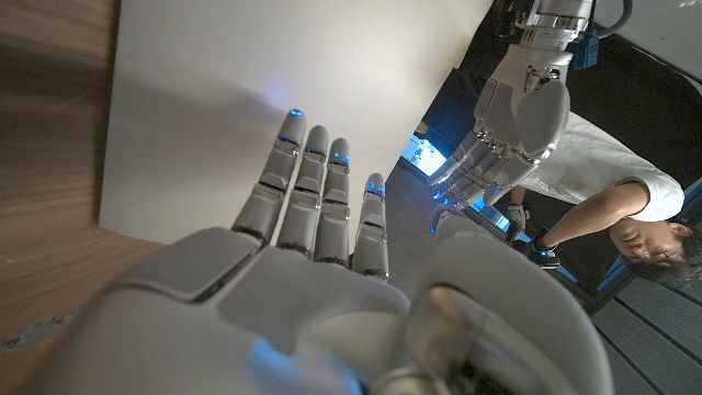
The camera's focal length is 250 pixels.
At what distance from the camera does point (248, 23) appear? 18.5 centimetres
Tell me if point (618, 160) is beyond 50 centimetres from the camera. yes
Which would the camera see as farther away: point (584, 221) or point (191, 115)? point (584, 221)
I'm trying to figure out how much farther back point (115, 271) is than point (131, 150). Any idea? 5.0 centimetres
Along the viewing direction, how far away is point (217, 131)? 22.2 centimetres
